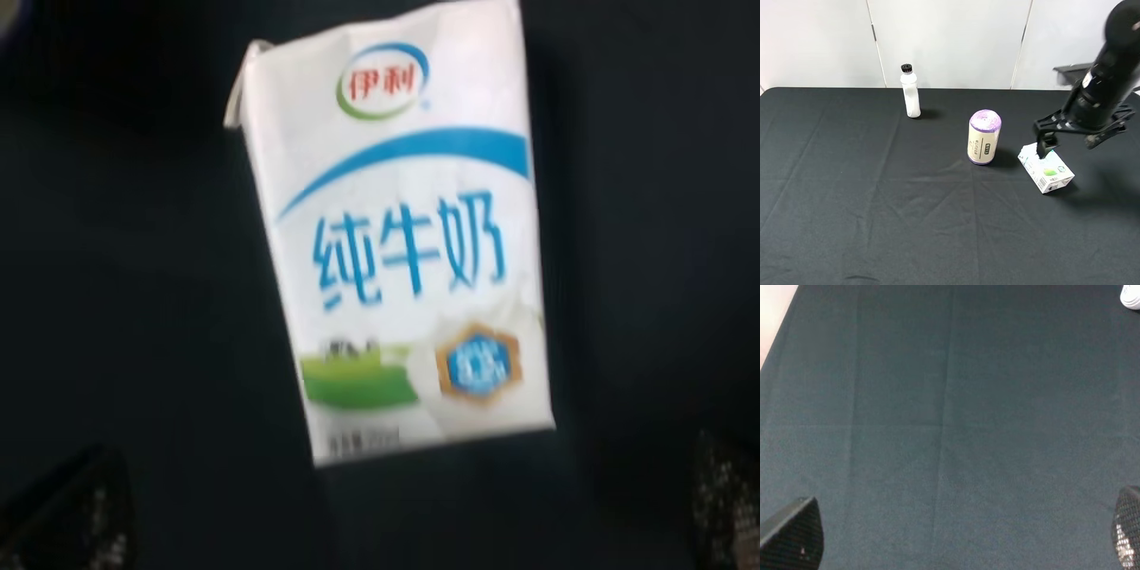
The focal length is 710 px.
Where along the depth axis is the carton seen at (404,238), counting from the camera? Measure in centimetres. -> 17.0cm
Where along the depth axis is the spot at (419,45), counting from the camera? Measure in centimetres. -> 15.8cm
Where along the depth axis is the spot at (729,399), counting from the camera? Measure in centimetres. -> 22.9cm
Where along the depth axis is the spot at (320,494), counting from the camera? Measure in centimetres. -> 23.3cm
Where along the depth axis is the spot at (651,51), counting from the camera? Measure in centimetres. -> 20.6cm
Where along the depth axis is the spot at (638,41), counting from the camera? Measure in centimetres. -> 20.5cm
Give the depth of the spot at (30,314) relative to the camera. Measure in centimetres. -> 21.4cm
